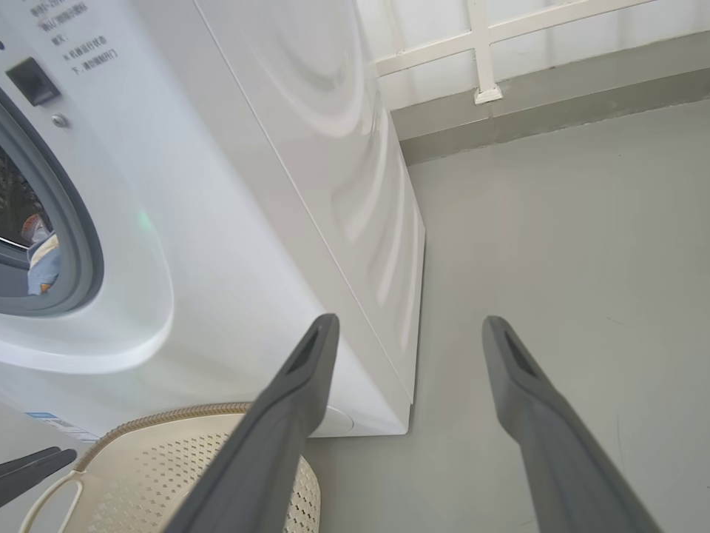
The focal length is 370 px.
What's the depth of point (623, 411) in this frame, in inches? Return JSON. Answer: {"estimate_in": 12.9}
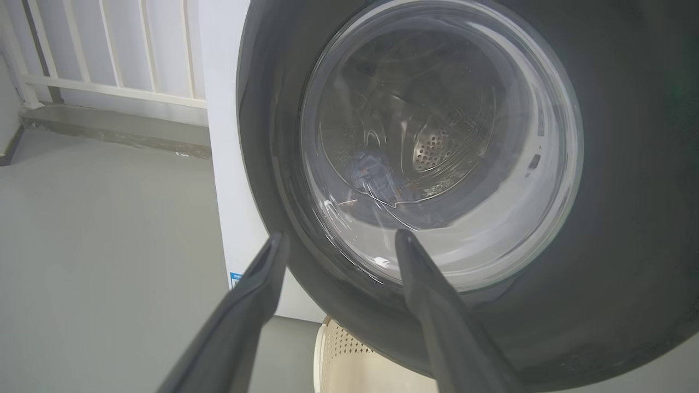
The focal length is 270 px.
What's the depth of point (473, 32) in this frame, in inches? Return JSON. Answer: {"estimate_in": 11.8}
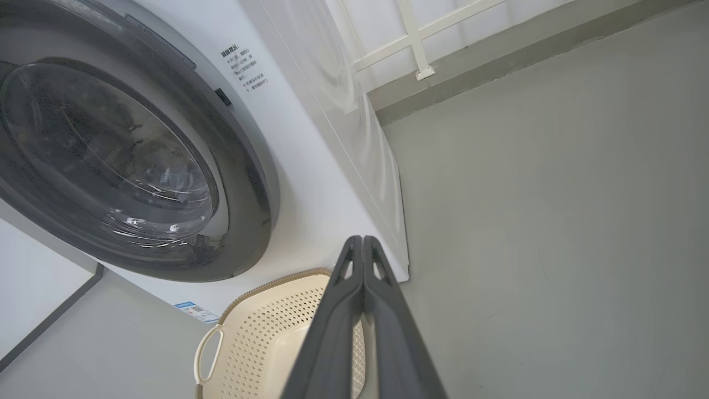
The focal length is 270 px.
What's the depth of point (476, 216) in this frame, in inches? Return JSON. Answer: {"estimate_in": 21.8}
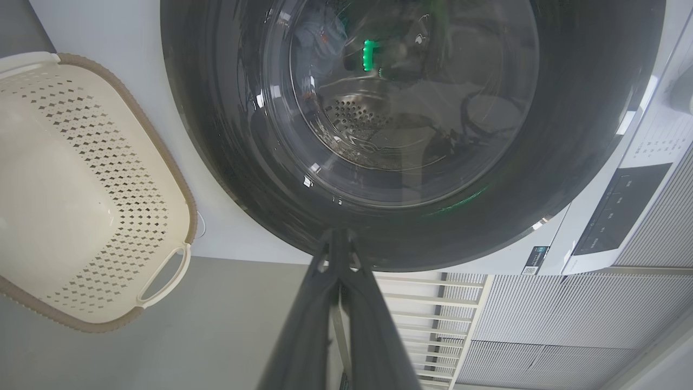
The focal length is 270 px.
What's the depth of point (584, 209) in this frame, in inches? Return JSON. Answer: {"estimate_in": 12.1}
